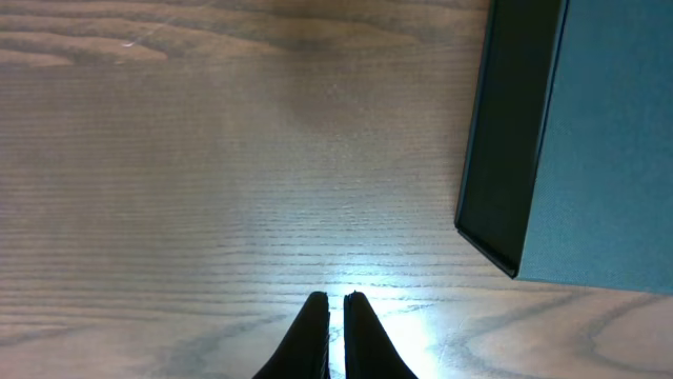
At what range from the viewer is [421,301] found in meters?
0.248

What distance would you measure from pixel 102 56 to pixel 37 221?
0.122 meters

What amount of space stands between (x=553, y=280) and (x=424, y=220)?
3.65 inches

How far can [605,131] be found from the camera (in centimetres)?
14.6

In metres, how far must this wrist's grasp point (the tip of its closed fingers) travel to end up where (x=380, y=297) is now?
0.161

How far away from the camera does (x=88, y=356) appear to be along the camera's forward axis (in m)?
0.249

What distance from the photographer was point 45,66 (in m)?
0.215

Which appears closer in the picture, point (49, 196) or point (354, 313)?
point (354, 313)

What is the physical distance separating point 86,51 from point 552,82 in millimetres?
264

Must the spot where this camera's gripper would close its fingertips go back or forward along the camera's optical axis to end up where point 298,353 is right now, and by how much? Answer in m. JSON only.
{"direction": "back", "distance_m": 0.034}

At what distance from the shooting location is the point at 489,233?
18.9cm

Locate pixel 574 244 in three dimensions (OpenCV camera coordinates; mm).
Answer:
(108, 25, 155)

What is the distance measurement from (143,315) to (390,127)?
8.68 inches

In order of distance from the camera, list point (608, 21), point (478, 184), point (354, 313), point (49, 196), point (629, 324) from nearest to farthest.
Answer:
point (354, 313), point (608, 21), point (478, 184), point (49, 196), point (629, 324)

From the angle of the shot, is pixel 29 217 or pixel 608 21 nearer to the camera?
pixel 608 21

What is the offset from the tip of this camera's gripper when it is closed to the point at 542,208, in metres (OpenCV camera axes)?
(0.092, -0.025, 0.056)

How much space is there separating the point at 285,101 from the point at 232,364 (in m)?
0.196

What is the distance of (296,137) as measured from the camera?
0.227 meters

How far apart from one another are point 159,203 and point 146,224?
1.8cm

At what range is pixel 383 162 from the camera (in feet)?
0.758

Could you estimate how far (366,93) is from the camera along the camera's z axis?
22.3 cm

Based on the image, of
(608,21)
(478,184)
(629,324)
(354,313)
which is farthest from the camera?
(629,324)

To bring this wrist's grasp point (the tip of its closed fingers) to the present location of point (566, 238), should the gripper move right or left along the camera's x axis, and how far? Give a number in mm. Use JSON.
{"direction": "right", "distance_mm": 104}

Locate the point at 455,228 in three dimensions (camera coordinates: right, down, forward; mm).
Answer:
(82, 27, 240)

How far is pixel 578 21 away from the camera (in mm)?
139

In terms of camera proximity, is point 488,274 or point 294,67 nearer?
point 294,67

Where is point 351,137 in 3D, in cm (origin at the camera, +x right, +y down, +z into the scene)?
(0.8, -3.5, 22.7)
